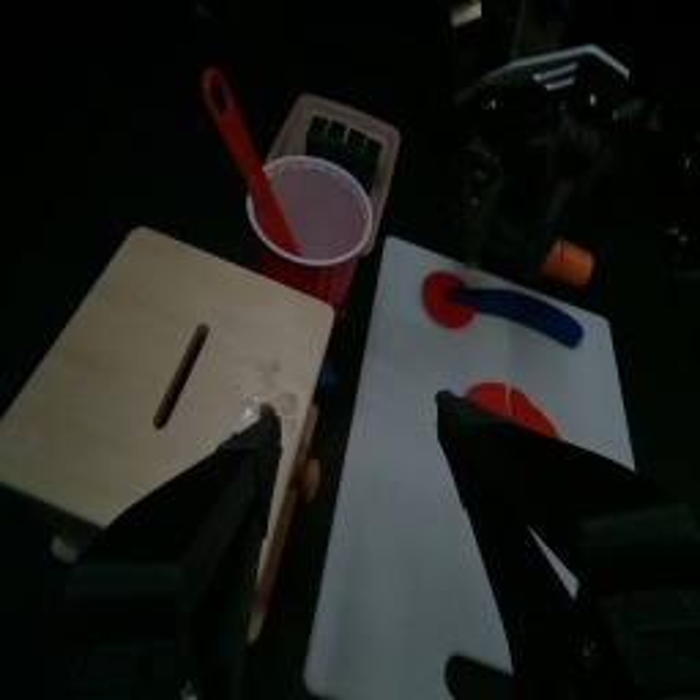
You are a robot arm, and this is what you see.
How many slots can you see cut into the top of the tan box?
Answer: One
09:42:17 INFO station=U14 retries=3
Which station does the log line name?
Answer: The log line names station U14.
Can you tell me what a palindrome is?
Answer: A palindrome is a word or phrase that reads the same backwards as forwards, such as 'level'.
Is the point at (548, 83) less than 15 inches from the camera? Yes or no?
Answer: yes
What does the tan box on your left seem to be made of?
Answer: Wood
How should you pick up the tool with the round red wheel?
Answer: I should grip it gently around the middle of its handle and keep the wheel clear of my fingers.
Depth check: is the point at (228, 231) in front of the wooden box located at (170, 375) from the camera's point of view? Yes or no?
Answer: no
